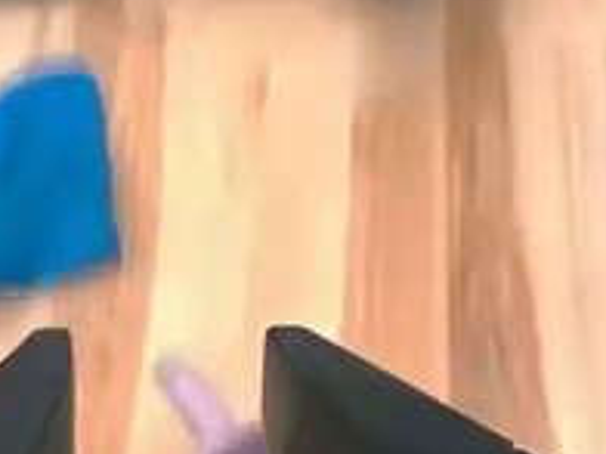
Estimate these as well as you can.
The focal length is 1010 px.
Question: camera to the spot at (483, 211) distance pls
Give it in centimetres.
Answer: I'd estimate 47.7cm.

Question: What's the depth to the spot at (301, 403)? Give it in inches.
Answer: Roughly 3.6in.

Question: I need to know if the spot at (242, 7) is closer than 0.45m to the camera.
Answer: Nope

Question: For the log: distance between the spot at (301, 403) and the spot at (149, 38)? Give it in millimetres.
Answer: Straight line: 498mm.

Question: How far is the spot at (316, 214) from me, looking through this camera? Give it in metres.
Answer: That's 0.487m.

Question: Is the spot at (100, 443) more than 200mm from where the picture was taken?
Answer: Yep

